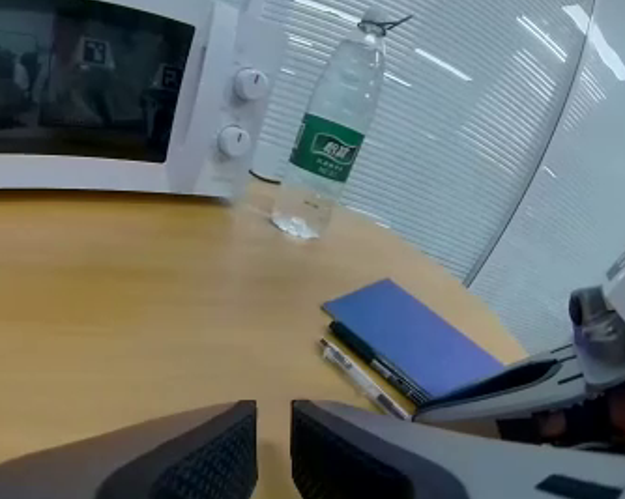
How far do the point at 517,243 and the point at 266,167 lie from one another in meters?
1.014

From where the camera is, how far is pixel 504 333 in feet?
1.281

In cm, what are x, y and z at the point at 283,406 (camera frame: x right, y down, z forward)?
(-1.5, 9.5, 15.6)

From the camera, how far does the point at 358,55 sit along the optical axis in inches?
12.68

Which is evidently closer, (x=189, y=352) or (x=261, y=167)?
(x=189, y=352)

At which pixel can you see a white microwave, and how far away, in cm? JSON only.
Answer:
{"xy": [66, 96], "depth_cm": 20.2}

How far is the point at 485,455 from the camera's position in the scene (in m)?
0.050

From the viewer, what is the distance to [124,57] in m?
0.221

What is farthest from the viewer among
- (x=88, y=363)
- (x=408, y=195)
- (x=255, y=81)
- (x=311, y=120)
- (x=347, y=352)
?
(x=408, y=195)

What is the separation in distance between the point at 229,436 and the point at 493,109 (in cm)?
110.1

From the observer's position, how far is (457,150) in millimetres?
874

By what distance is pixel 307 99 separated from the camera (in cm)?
75.6

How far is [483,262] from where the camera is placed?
1.072 metres

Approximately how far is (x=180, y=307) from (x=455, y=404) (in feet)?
0.639

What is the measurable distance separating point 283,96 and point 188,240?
627mm

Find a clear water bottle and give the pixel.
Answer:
(334, 131)

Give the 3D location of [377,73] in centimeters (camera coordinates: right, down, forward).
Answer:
(8.8, -22.4, 33.4)

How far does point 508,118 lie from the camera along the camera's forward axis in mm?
838

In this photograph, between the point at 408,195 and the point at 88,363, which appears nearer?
the point at 88,363
